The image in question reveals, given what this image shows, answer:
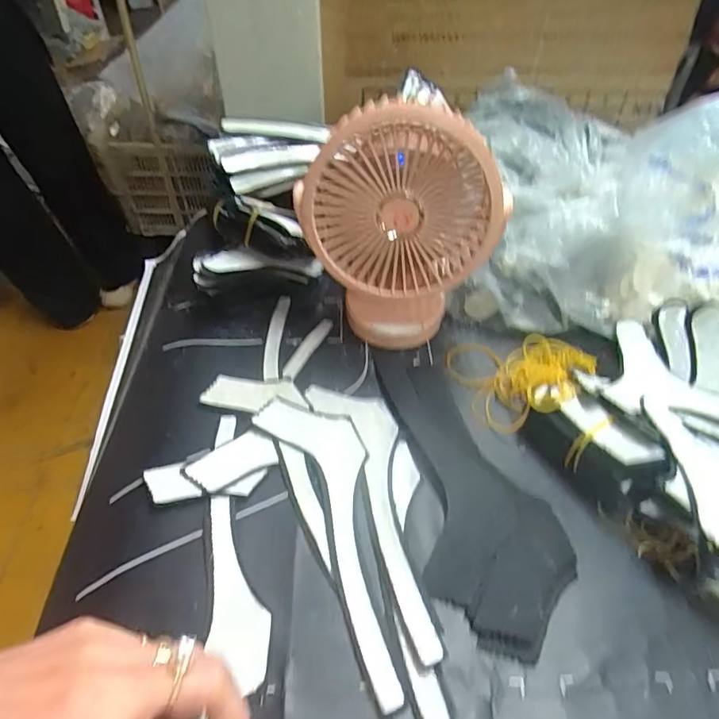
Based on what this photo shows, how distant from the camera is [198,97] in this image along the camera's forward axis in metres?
1.162

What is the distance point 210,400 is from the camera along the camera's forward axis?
0.350 m

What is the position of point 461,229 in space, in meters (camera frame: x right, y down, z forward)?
(0.067, -0.085, 0.328)

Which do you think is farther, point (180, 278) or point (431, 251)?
point (180, 278)

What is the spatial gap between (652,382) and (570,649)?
17.9 centimetres

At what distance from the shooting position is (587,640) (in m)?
0.247

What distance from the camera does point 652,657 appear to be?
24.3 cm

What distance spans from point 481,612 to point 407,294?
0.674 ft

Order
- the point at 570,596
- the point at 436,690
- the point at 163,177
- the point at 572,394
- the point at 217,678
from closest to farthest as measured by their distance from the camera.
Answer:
the point at 217,678 → the point at 436,690 → the point at 570,596 → the point at 572,394 → the point at 163,177

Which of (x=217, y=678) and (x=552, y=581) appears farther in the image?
(x=552, y=581)

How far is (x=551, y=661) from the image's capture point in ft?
0.791

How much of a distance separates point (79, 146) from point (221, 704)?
1420 mm

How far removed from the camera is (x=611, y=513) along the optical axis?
29.5cm

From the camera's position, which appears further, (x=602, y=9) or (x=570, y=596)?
(x=602, y=9)

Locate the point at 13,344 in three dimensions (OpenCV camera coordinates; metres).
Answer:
(-0.946, -0.040, 1.359)

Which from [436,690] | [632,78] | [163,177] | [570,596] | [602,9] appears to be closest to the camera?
[436,690]

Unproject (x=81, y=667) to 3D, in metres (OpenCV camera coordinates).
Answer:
(-0.103, 0.114, 0.184)

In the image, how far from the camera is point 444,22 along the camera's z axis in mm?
518

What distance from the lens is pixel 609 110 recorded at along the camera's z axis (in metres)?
0.534

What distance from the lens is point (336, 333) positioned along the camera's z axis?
0.404m

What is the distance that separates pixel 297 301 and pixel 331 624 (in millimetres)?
262

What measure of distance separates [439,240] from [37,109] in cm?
122.6

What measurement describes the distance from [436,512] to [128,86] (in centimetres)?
132.6
